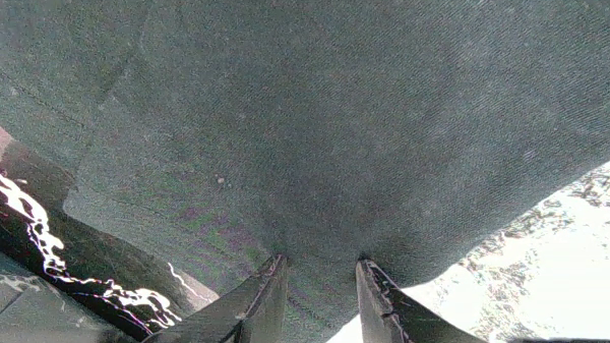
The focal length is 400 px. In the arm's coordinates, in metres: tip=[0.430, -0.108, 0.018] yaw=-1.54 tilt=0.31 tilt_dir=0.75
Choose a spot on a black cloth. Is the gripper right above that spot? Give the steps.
Black cloth: pixel (326, 116)
Spot straight below the gripper: (323, 261)
Gap right in the picture ~ 0.000 m
Gap up in the picture ~ 0.056 m
Picture right, in the arm's axes = (cos(yaw), sin(yaw)) = (cos(-1.54), sin(-1.54)) = (0.031, -1.000)
Picture up, in the arm's axes = (-sin(yaw), cos(yaw)) = (1.000, 0.031)
Move = gap right * picture right + gap up * picture up = 0.000 * (0.031, -1.000) + 0.056 * (1.000, 0.031) = (0.056, 0.002) m
Goal = tip + move = (0.430, -0.108) + (0.056, 0.002) = (0.486, -0.106) m
Distance to move = sqrt(0.056**2 + 0.002**2) = 0.056 m
Lined up (within 0.02 m)? 0.056 >= 0.02, so no
